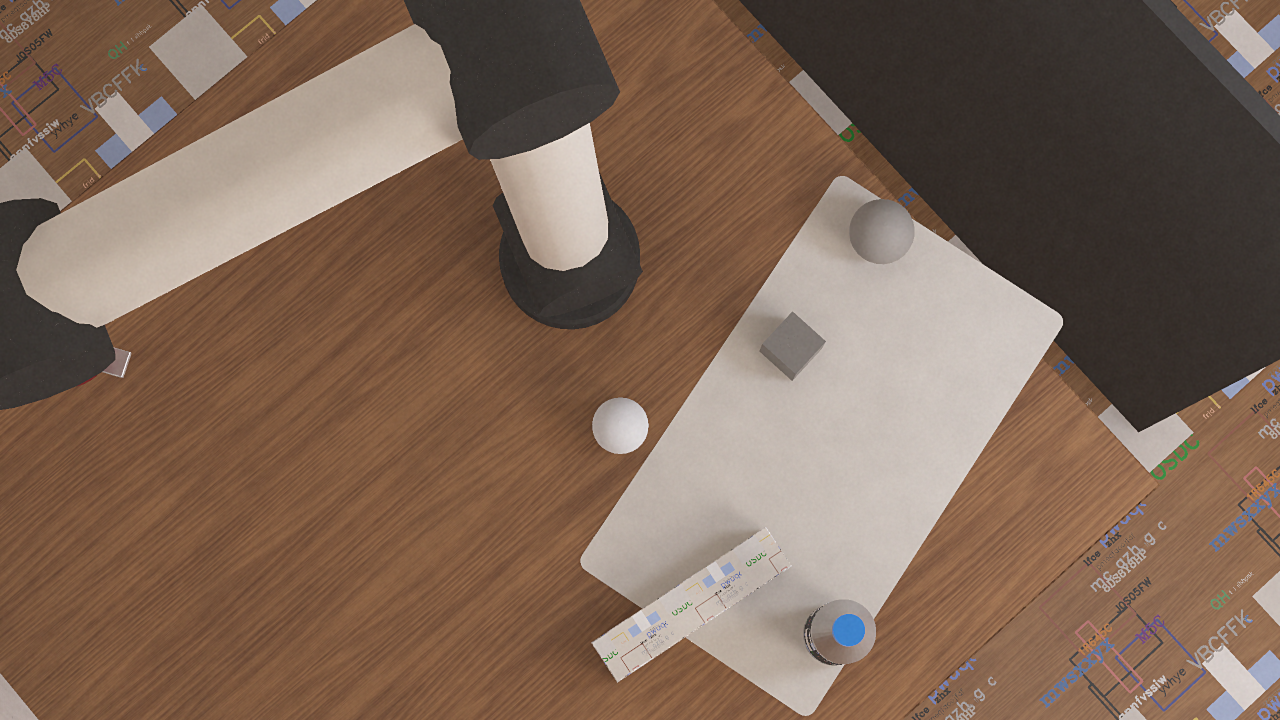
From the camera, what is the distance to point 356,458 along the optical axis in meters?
2.100

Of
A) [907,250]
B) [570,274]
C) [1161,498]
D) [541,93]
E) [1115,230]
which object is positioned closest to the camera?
[541,93]

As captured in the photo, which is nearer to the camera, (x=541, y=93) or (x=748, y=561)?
(x=541, y=93)

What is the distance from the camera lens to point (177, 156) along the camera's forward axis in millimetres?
1432

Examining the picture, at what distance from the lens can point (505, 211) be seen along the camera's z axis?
200.4cm

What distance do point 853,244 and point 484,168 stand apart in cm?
39.2

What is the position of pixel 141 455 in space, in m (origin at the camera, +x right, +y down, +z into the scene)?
(-0.507, 0.097, 2.099)

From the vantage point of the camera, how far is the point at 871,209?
208.5 centimetres

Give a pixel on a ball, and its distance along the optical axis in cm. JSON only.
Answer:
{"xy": [620, 425], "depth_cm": 205.1}

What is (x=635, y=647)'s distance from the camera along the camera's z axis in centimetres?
203.3

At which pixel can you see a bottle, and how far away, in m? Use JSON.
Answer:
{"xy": [839, 632], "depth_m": 1.927}

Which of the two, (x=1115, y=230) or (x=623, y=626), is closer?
(x=623, y=626)

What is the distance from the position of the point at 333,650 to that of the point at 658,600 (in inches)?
13.05

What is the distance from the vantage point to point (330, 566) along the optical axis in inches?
81.99

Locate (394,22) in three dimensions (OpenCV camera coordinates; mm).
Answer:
(-259, -356, 2176)

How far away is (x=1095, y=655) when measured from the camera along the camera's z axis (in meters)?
2.981

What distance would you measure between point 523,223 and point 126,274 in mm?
455

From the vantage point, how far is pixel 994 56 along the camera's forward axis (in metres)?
2.438

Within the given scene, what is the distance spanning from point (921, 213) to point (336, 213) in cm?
119.9
